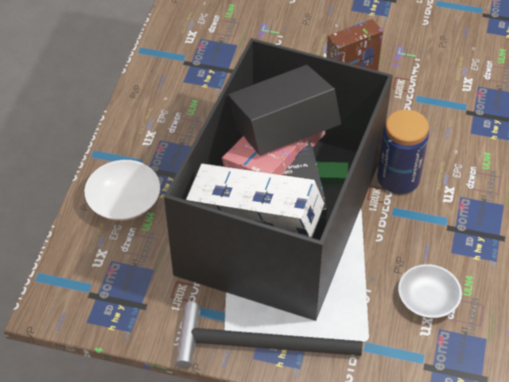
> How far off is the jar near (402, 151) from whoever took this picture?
181 centimetres
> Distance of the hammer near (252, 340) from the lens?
170 centimetres
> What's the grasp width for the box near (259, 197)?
8 centimetres
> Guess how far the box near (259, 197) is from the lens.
164 centimetres
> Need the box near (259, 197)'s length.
21 centimetres
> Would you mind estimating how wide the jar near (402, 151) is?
8 centimetres
